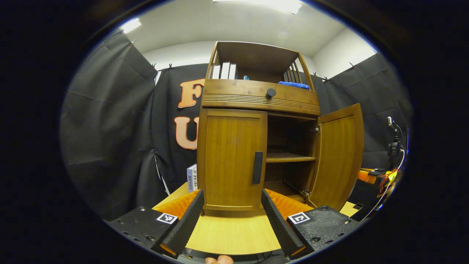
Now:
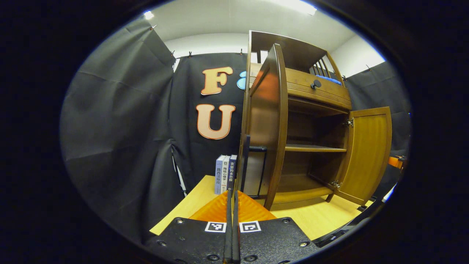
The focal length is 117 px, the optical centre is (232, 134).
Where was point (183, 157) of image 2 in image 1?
[166, 166]
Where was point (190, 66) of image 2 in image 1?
[170, 79]
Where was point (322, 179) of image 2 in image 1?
[295, 187]
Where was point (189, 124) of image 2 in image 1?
[170, 135]
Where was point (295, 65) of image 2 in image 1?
[267, 71]
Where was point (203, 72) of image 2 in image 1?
[181, 84]
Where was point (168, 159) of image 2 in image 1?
[152, 167]
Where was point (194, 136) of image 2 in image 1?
[175, 146]
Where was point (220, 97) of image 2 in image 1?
[195, 109]
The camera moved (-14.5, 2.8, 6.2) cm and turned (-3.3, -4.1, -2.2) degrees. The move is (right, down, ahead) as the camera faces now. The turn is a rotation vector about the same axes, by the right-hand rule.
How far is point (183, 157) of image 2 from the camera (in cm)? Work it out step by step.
Match in image 1: (166, 166)
Lens distortion: too large to triangulate
Estimated depth ≈ 96.0 cm
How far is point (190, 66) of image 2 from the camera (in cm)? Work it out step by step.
Match in image 1: (170, 79)
Lens distortion: too large to triangulate
Estimated depth ≈ 95.1 cm
